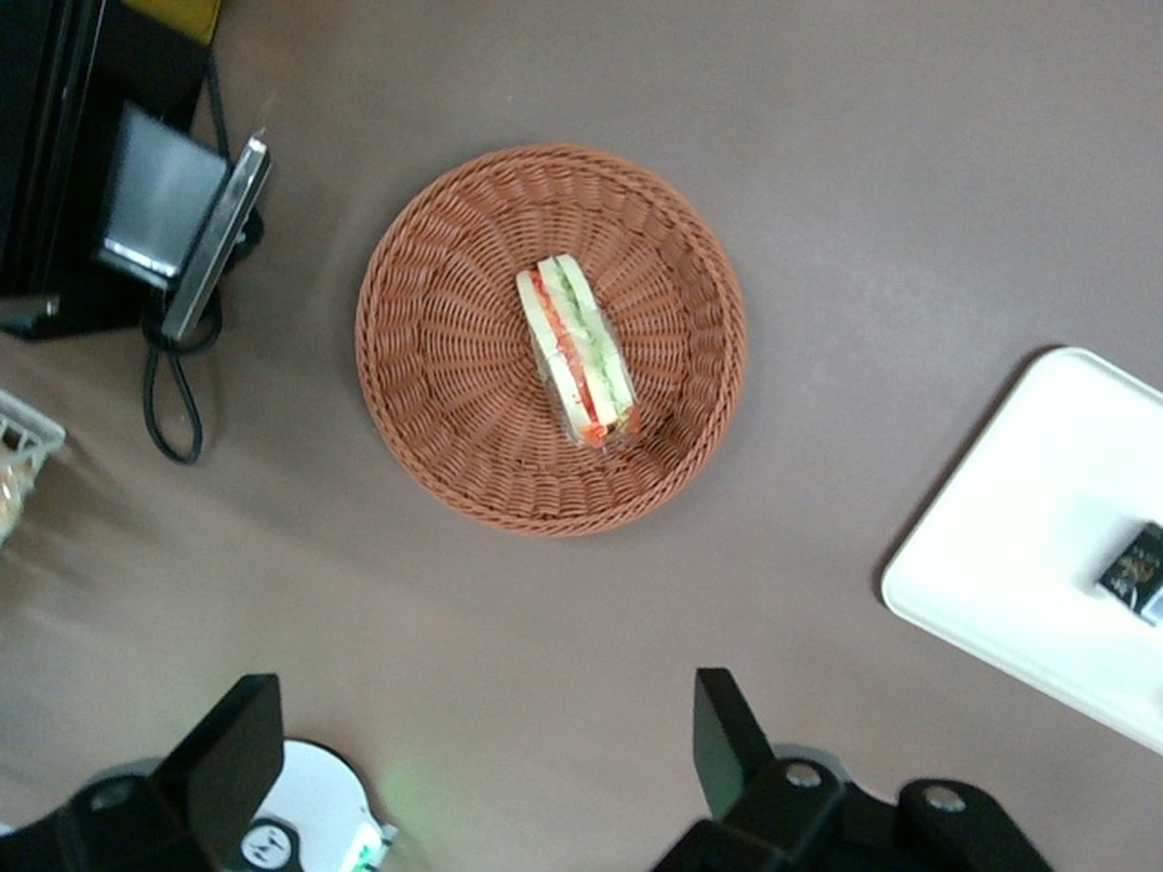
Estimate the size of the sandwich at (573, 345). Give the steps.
Physical size: about 15.4 cm
Edges: (538, 264), (615, 440)
Apparent size = sqrt((615 - 538)^2 + (440 - 264)^2) = 192 px
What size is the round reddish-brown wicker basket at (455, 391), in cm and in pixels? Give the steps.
Physical size: about 29.2 cm
Edges: (550, 146), (550, 535)
Apparent size = 535 - 146 = 389 px
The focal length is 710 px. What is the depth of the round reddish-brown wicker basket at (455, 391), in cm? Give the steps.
Distance from the camera = focal length * physical size / apparent size = 710 * 29.2 / 389 = 53.3 cm
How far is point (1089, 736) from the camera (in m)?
0.657
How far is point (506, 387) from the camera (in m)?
0.582
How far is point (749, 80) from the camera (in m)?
0.526
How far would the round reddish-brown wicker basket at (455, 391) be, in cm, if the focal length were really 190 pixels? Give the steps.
Distance from the camera = focal length * physical size / apparent size = 190 * 29.2 / 389 = 14.3 cm
